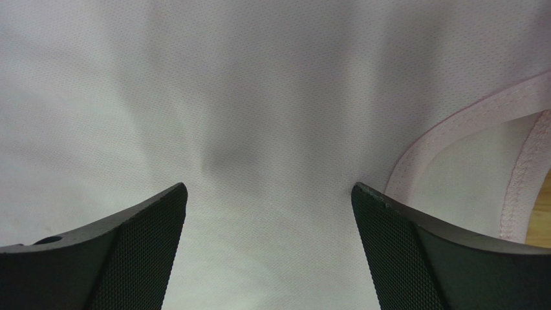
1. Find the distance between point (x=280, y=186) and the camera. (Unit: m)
Seen from the camera, point (x=280, y=186) lies at a depth of 0.163 meters.
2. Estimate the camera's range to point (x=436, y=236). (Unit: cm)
Along the camera's viewing axis, point (x=436, y=236) is 7.6 centimeters out.
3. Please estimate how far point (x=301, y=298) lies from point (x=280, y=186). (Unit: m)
Measured in 3D, the distance from point (x=301, y=298) to point (x=280, y=186) is 0.092 meters.
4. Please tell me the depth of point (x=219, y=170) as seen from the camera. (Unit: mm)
The distance between the lens and point (x=219, y=170) is 167 millimeters.
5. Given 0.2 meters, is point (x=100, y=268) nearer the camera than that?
Yes.
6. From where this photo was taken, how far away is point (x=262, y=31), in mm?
In camera coordinates, point (x=262, y=31) has a depth of 130 millimeters.
